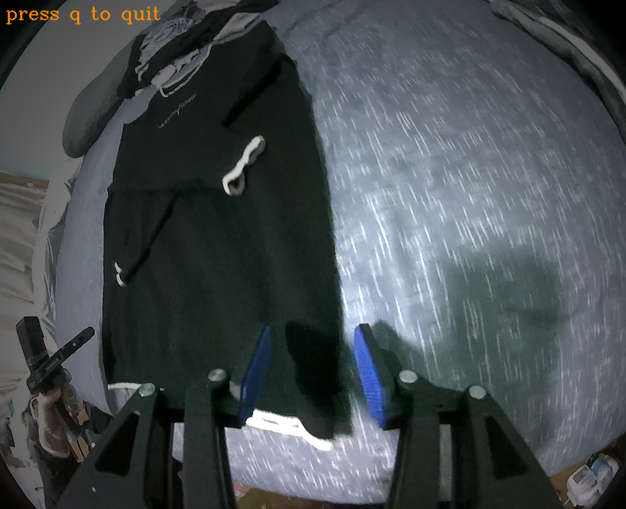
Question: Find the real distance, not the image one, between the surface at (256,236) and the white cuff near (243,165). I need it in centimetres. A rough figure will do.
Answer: Approx. 7 cm

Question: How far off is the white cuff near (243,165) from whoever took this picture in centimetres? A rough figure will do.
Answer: Approx. 19 cm

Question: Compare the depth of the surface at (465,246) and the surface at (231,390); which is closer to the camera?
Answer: The surface at (231,390)

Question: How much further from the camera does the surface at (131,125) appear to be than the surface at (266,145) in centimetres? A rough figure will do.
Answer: Approx. 17 cm

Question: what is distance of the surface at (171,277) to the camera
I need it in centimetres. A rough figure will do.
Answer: Approx. 22 cm

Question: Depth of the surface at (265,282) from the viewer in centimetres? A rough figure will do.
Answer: Approx. 17 cm

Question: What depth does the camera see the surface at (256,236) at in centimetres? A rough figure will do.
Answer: Approx. 18 cm

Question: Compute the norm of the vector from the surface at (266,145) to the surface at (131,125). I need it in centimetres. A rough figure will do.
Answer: Approx. 48 cm

